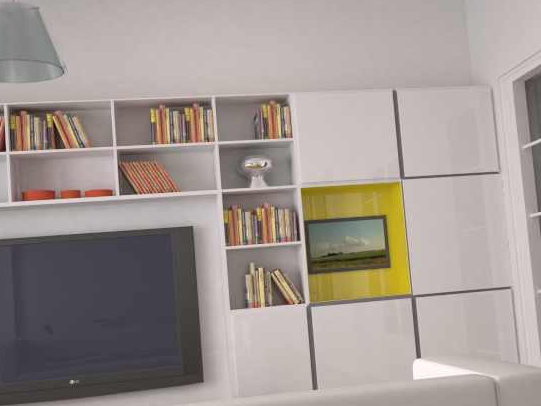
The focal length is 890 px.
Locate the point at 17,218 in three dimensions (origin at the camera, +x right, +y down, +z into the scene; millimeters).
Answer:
(-1690, 104, 6154)

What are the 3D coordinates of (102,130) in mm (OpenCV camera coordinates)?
(-1156, -502, 6285)

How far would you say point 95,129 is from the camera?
6280 mm

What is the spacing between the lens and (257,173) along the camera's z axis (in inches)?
243

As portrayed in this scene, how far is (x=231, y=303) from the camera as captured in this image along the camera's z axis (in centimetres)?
626

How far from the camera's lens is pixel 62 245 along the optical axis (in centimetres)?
609

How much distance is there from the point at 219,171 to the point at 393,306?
4.96 feet

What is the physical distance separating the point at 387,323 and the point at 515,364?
3626 mm

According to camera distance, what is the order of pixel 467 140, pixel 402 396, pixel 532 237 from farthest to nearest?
pixel 467 140, pixel 532 237, pixel 402 396

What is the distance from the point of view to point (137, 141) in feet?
20.7

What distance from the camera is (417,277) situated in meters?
6.13

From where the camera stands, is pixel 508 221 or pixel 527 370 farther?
pixel 508 221

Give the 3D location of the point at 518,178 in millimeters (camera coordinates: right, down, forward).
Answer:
(1702, -168, 5967)

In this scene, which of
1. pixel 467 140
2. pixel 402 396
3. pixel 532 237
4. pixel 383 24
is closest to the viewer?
pixel 402 396

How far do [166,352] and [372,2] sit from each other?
300 centimetres

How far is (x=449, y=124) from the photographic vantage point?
6279mm

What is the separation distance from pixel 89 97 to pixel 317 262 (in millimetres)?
1984

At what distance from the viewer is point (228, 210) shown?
20.8ft

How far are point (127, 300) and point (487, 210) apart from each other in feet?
8.49

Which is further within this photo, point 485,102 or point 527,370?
point 485,102

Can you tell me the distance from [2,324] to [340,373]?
225 centimetres

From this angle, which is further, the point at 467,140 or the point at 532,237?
the point at 467,140

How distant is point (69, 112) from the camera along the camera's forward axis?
247 inches
